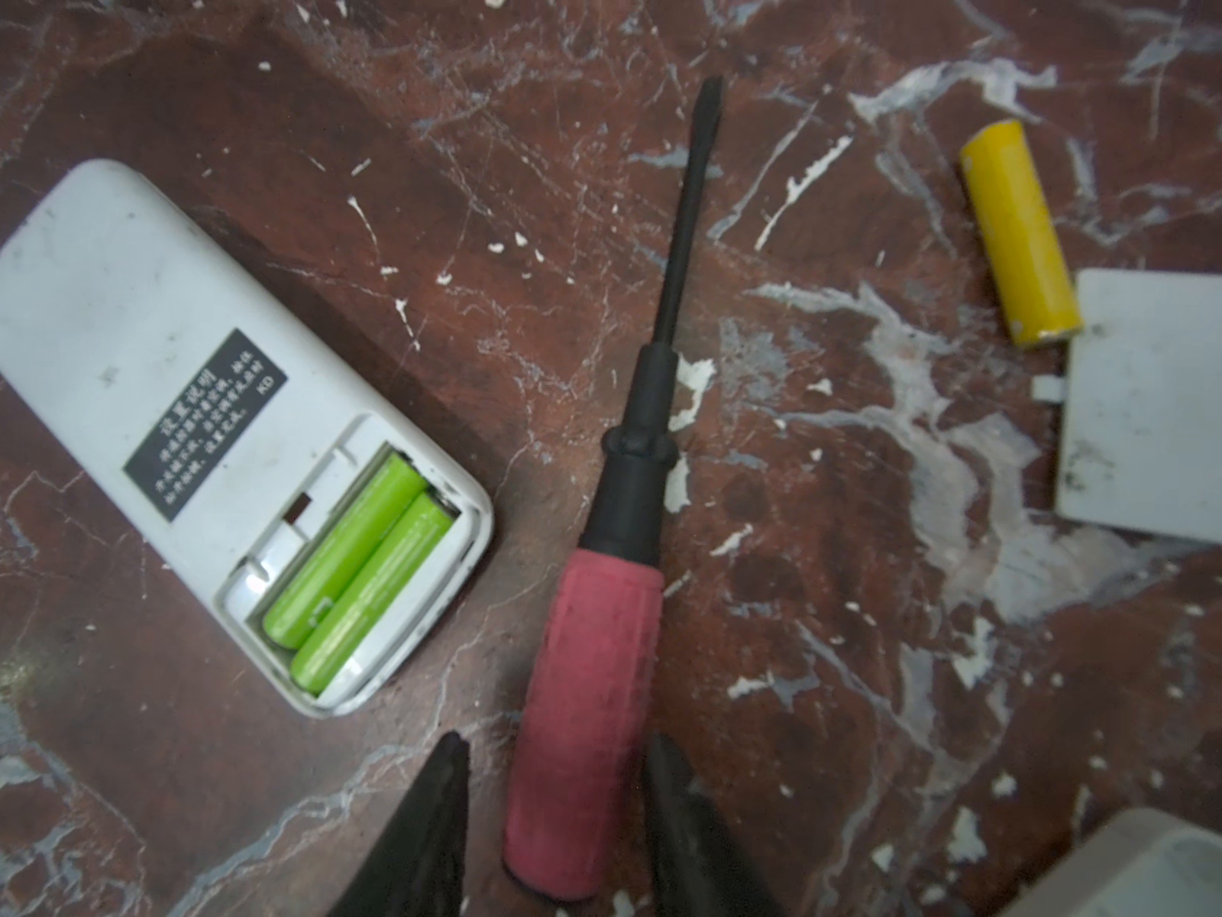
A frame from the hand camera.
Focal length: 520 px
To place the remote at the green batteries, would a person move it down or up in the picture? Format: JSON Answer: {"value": "down"}
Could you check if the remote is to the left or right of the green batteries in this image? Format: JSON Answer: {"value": "left"}
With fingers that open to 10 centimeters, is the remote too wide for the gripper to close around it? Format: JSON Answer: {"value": false}
